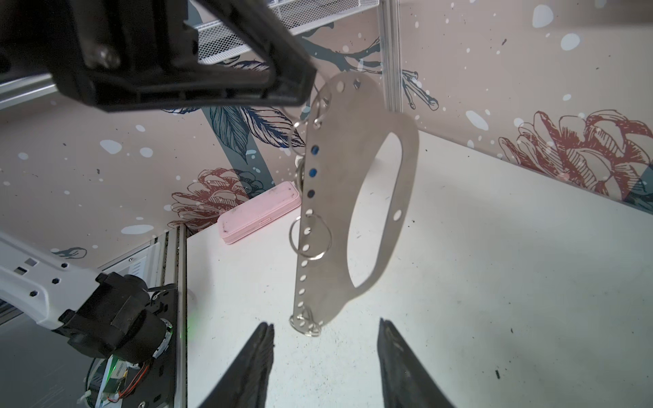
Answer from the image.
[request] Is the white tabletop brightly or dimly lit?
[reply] Fairly brightly lit
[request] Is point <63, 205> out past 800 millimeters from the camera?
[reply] no
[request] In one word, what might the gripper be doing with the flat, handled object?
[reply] Hanging
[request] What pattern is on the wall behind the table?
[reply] It has large flowers, leaves and pale spots on a pinkish-beige background.
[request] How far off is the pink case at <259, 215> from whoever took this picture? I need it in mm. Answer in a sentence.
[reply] From the viewpoint of this photo, the pink case at <259, 215> is 534 millimeters away.
